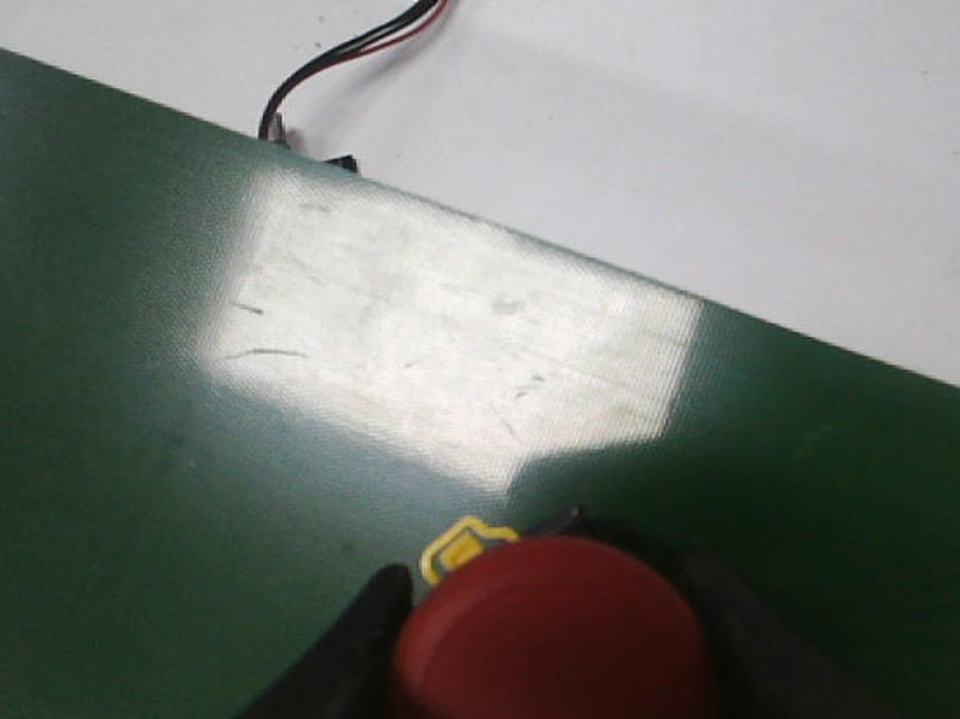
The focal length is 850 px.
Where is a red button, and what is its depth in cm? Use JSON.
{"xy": [554, 687], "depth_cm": 8.7}
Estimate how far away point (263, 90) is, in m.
0.264
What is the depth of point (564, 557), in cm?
9.4
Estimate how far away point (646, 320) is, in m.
0.177
